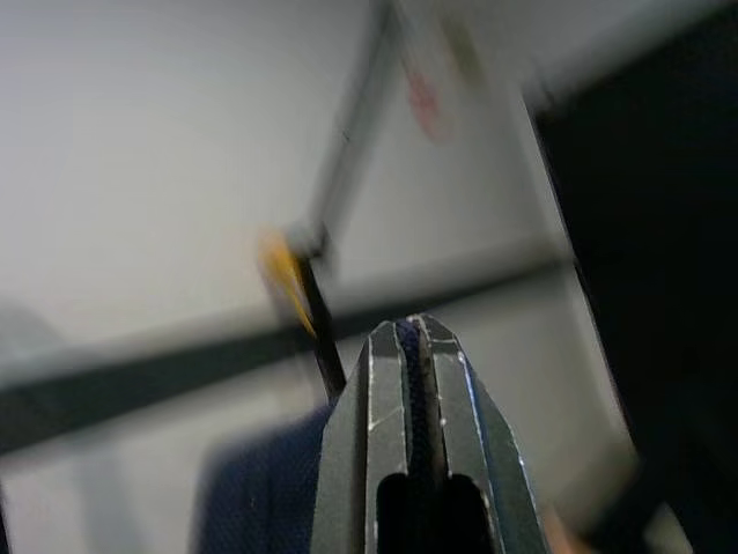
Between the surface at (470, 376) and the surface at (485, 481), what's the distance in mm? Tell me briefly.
Looks like 21 millimeters.
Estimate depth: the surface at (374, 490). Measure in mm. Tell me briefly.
The surface at (374, 490) sits about 63 millimeters away.
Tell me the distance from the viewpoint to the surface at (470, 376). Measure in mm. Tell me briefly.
It's 82 millimeters away.
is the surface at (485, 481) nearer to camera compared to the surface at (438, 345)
Yes
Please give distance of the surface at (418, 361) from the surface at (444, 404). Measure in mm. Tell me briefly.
Roughly 13 millimeters in a straight line.
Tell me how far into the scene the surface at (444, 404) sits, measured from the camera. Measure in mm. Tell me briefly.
It's 75 millimeters away.
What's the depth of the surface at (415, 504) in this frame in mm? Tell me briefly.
Around 66 millimeters.
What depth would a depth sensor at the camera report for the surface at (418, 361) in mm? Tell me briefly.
That's 87 millimeters.
